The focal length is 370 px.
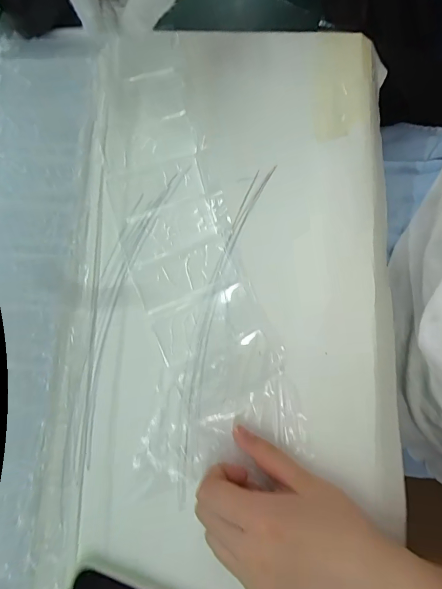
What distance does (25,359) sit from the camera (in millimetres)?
282

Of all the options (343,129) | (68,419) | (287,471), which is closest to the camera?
(287,471)

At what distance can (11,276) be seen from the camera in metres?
0.30

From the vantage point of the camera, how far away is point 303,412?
0.28 meters

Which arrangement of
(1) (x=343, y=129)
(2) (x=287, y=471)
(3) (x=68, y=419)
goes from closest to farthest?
1. (2) (x=287, y=471)
2. (3) (x=68, y=419)
3. (1) (x=343, y=129)

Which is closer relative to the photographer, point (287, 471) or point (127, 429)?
point (287, 471)

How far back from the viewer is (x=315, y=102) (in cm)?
32.6

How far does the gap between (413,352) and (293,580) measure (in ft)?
0.67

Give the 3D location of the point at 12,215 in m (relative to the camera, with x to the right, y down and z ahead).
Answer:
(-0.169, -0.064, 0.301)

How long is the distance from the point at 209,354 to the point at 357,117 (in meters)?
0.24

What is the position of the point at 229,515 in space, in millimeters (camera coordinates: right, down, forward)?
(5, 138, 232)

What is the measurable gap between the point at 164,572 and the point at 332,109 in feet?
1.26

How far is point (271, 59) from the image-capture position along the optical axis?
0.33m

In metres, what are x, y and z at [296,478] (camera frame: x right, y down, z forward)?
(0.051, 0.124, 0.251)

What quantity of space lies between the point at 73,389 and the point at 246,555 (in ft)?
0.55

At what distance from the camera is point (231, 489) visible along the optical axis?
240mm

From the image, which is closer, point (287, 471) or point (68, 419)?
point (287, 471)

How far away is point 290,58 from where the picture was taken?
33.3 cm

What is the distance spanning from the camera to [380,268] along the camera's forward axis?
34.7 cm

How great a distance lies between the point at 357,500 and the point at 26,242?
0.31 metres

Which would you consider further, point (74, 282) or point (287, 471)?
point (74, 282)

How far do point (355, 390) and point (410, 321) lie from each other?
0.10m

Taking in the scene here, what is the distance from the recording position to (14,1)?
322mm
